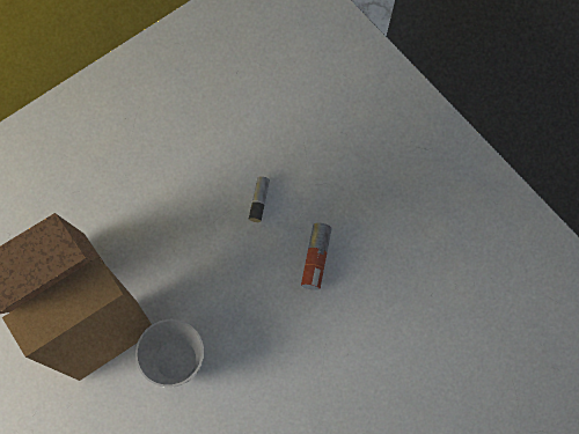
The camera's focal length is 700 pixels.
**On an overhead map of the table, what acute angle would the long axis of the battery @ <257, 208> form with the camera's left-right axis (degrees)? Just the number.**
79

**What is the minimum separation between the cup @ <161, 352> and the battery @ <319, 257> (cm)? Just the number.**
12.1

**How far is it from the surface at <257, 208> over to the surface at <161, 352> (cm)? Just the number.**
18.4

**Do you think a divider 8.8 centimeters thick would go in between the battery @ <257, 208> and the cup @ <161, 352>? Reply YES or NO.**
YES

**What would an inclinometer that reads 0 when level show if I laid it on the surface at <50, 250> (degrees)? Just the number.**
18

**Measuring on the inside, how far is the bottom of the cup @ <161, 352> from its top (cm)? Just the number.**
4.5

